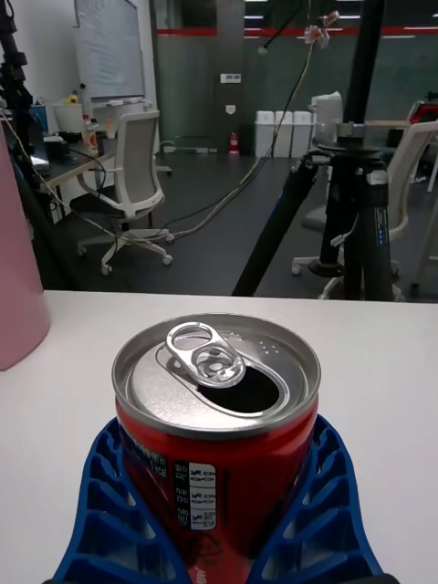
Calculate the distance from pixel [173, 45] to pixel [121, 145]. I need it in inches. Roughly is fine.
205 in.
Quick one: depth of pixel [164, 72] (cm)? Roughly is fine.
618 cm.
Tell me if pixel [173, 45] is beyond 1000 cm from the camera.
No.
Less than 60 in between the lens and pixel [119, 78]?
No.
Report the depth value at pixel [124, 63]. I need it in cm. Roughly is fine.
369 cm.
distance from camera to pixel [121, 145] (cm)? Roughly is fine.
201 cm.
